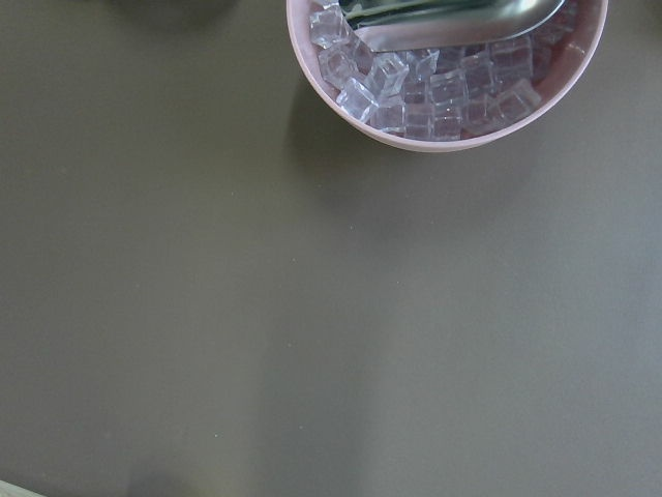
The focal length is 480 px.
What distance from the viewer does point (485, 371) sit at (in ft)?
1.217

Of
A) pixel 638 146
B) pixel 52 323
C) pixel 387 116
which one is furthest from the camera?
pixel 52 323

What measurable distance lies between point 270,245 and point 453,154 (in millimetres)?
168

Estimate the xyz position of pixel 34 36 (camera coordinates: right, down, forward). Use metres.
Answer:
(-0.279, -0.197, 0.445)

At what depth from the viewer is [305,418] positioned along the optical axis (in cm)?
38.5

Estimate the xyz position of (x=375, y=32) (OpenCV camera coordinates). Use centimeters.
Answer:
(3.0, -14.9, 33.3)

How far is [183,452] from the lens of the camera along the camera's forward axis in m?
0.395

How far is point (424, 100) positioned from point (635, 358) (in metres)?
0.249

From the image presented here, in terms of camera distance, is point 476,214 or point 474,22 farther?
point 476,214

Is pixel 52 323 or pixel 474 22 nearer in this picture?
pixel 474 22

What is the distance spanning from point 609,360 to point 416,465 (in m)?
0.167

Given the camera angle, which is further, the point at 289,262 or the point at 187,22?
the point at 187,22

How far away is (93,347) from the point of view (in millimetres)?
412

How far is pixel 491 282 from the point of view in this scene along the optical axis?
376mm

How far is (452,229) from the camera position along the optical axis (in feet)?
1.258

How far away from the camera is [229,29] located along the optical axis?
1.384ft

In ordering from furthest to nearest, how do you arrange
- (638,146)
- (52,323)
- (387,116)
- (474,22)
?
(52,323), (638,146), (387,116), (474,22)

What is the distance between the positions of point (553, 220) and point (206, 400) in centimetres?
31.5

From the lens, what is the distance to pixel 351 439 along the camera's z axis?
379 mm

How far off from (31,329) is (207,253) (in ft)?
0.568

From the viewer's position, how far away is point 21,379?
418 mm

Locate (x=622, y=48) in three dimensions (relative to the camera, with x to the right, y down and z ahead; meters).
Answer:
(0.231, -0.159, 0.380)

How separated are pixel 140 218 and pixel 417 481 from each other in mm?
315
